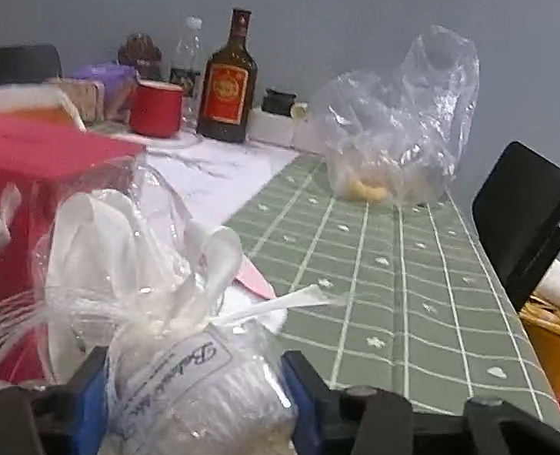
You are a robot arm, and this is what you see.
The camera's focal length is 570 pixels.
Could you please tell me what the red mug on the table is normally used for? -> Holding drinks
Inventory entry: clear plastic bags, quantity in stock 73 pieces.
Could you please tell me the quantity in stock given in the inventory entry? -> The inventory entry gives a quantity of 73 pieces.
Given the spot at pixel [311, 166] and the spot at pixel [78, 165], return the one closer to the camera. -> The spot at pixel [78, 165] is closest.
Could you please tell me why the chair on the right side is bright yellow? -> The chair on the right is actually black, not bright yellow.
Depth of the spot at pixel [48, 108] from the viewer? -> Maybe 41.9 centimetres.
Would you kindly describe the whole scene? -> A table with a green, white-lined covering stands in front of a plain grey wall. Tied clear plastic packaging is in the foreground, with another clear plastic bag further back. Bottles, a red mug and other items are grouped at the far left, and a black chair is on the right.
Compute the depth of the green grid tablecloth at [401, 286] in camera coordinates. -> 52.7 centimetres.
